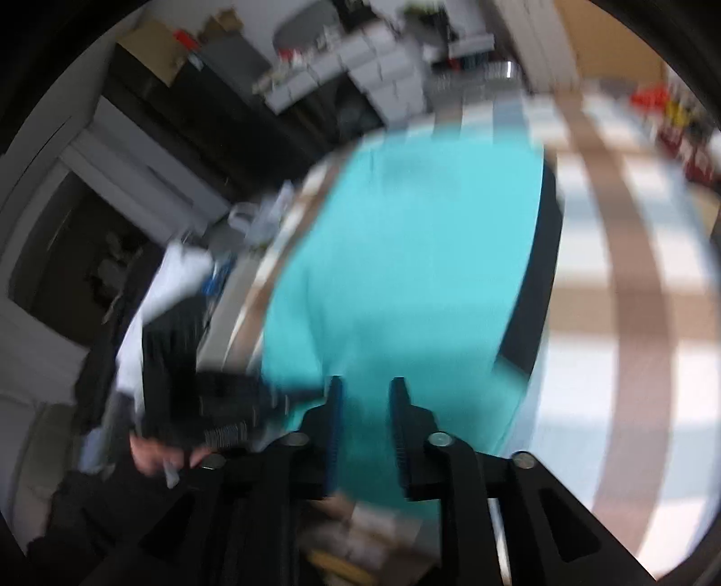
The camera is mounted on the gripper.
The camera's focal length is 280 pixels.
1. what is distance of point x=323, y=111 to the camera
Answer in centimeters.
~160.2 cm
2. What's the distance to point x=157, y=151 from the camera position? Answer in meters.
~1.784 m
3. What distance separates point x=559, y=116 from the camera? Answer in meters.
~0.292 m
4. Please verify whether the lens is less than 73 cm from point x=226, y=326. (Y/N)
Y
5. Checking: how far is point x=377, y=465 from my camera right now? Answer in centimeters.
~15.7 cm
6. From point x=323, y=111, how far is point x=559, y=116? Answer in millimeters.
~1831 mm
